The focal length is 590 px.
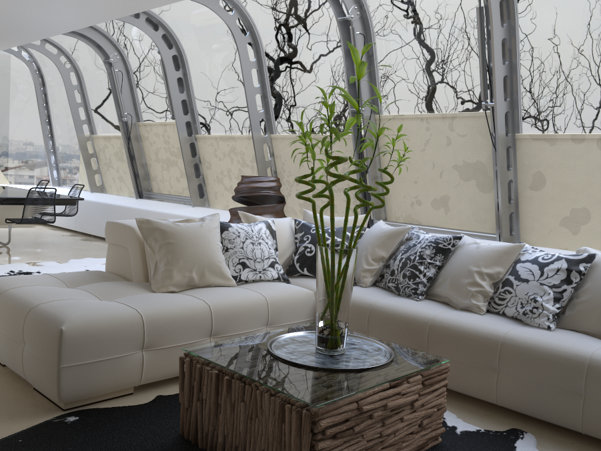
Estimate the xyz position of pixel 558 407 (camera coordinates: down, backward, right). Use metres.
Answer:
(0.94, -3.04, 1.33)

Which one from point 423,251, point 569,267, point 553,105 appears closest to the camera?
point 569,267

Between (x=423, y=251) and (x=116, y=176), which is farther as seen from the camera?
(x=116, y=176)

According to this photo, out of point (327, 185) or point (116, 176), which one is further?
point (116, 176)

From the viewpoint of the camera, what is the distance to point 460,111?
5.37 meters

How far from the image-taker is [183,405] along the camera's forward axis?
2.80 metres

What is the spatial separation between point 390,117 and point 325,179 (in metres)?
1.22

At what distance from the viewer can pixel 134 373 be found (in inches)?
126

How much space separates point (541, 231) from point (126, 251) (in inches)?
136

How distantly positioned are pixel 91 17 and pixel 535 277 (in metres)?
5.62

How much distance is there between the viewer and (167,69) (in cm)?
783

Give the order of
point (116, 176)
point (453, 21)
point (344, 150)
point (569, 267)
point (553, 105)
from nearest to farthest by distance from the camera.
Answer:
point (569, 267) → point (553, 105) → point (453, 21) → point (344, 150) → point (116, 176)

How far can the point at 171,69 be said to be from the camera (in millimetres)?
7880

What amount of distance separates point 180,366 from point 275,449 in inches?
26.7

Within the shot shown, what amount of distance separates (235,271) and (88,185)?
782 centimetres

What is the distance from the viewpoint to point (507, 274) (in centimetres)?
371

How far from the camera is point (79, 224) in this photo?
1027 centimetres

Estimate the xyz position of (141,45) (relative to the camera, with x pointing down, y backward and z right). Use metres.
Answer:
(-2.57, -8.45, -2.28)

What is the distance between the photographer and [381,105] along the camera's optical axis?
596cm

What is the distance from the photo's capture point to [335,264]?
9.14ft

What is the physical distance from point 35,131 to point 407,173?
846cm

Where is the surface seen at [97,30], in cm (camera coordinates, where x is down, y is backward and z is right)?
(-284, -859, -295)

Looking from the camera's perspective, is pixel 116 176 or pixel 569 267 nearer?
pixel 569 267
